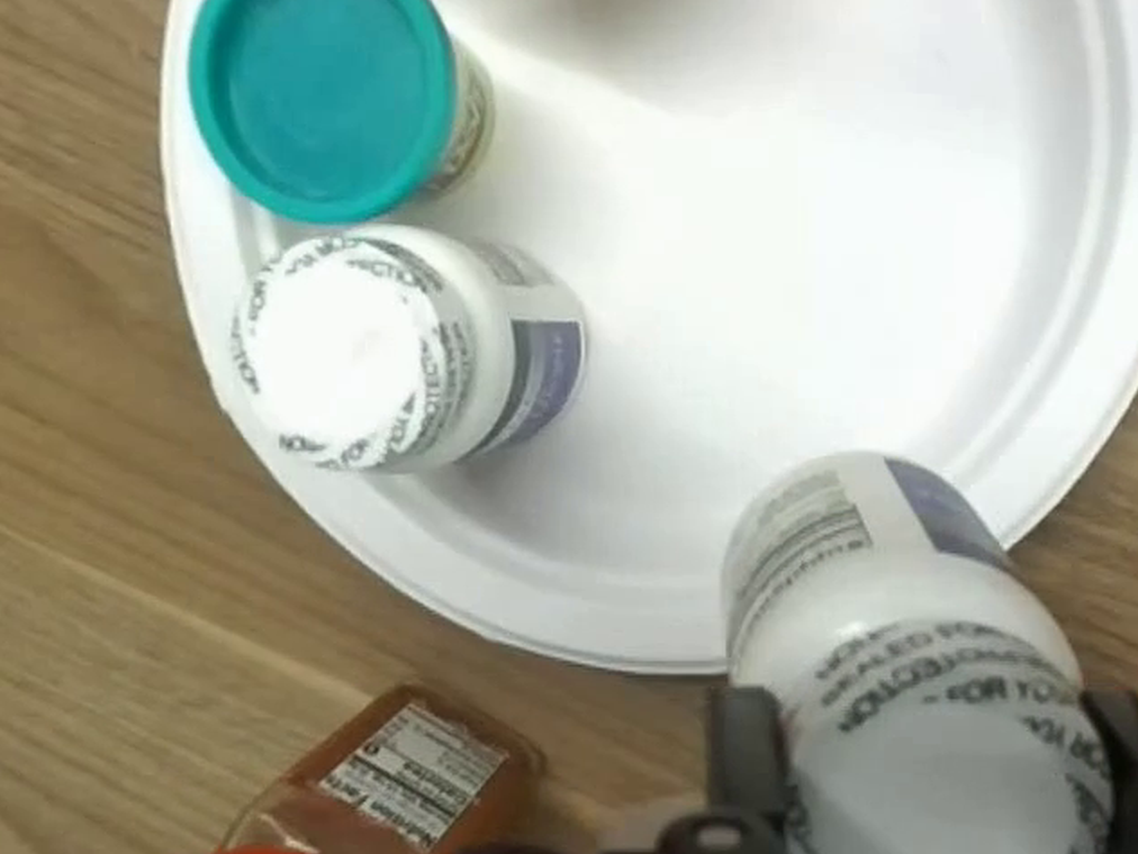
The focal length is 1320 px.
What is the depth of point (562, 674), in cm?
32.3
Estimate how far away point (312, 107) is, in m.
0.247
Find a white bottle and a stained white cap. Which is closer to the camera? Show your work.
White bottle: pixel (910, 654), depth ~ 15.1 cm
Stained white cap: pixel (350, 327), depth ~ 22.3 cm
Comparison: 15.1 < 22.3
Answer: white bottle
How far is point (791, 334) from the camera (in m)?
0.291
